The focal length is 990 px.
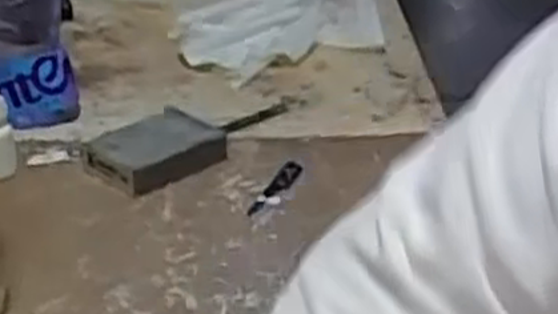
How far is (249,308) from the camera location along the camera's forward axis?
2.180ft

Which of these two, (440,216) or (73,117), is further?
(73,117)

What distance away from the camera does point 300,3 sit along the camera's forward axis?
1.038 meters

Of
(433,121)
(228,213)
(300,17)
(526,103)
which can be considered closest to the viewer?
(526,103)

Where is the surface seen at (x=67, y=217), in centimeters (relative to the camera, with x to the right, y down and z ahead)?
(-16.5, 4.7, 76.4)

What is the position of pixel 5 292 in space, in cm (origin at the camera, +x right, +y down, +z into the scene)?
(-18.6, 9.2, 66.4)

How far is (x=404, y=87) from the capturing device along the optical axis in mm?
959

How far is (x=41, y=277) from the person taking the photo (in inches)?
26.72

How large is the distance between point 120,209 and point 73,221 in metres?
0.045

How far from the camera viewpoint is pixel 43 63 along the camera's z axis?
3.046ft

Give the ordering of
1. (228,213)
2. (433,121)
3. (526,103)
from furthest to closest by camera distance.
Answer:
(433,121)
(228,213)
(526,103)

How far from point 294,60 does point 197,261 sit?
15.81 inches

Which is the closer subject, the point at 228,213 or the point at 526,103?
the point at 526,103

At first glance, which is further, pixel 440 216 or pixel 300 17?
pixel 300 17

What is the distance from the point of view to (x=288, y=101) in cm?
96.8

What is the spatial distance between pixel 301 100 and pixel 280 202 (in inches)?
8.45

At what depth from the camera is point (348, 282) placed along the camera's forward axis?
254mm

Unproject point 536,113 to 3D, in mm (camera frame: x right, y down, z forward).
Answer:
(60, -10, 236)

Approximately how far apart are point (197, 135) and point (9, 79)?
21.1cm

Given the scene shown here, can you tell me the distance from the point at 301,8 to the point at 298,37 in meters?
0.037

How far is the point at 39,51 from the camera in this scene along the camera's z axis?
927 millimetres

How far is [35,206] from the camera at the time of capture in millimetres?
769

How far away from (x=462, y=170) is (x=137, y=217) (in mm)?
544
